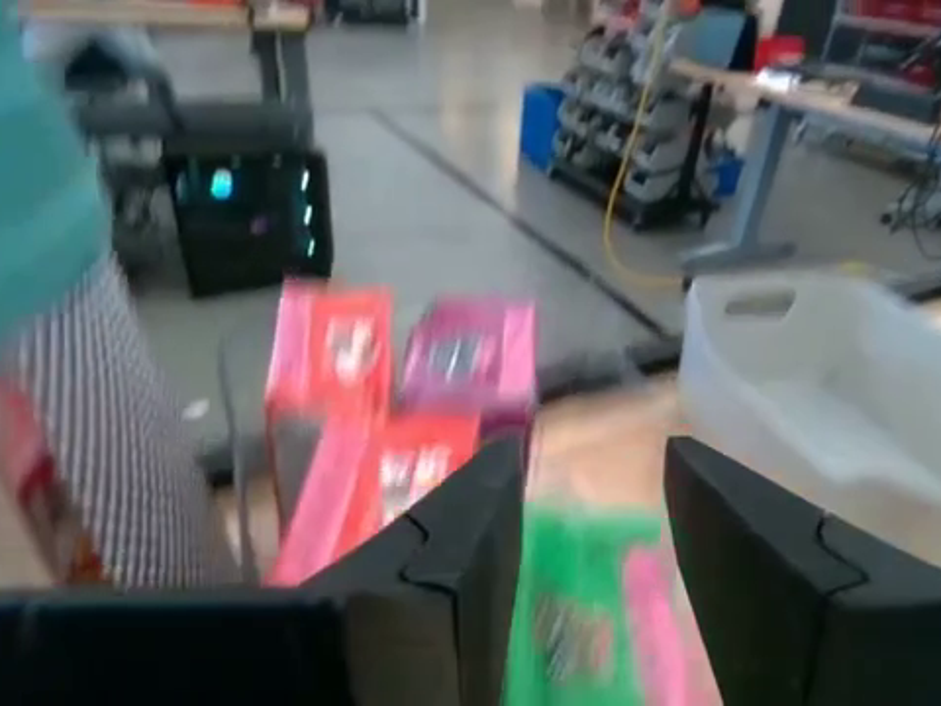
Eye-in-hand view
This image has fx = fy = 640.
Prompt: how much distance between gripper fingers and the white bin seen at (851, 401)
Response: 380 mm

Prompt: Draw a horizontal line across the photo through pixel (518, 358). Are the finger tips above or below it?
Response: below

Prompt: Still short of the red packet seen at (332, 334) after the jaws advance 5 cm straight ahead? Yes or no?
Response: yes

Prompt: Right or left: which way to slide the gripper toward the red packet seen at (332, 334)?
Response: left

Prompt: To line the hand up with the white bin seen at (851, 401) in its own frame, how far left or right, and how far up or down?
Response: right 201 mm, down 119 mm

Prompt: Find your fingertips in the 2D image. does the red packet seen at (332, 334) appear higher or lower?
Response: higher

